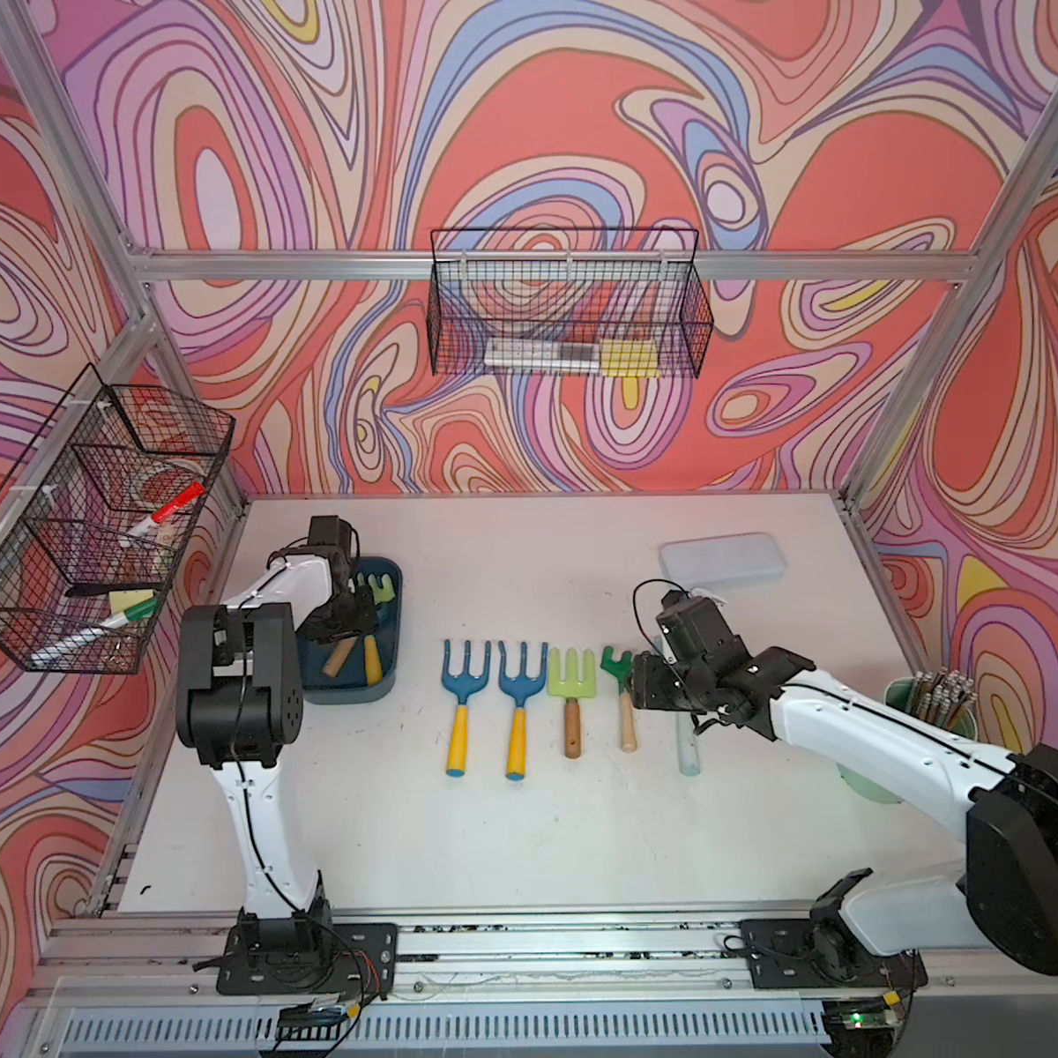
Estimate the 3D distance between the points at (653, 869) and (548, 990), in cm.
18.8
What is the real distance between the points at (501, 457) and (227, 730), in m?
0.772
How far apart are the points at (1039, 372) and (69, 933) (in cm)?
139.9
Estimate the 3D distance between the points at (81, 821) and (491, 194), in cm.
98.5
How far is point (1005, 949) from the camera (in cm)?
45.7
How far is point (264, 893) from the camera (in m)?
0.627
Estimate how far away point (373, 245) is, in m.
0.918
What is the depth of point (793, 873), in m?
0.829
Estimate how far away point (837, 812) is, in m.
0.860
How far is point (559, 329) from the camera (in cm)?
102.2
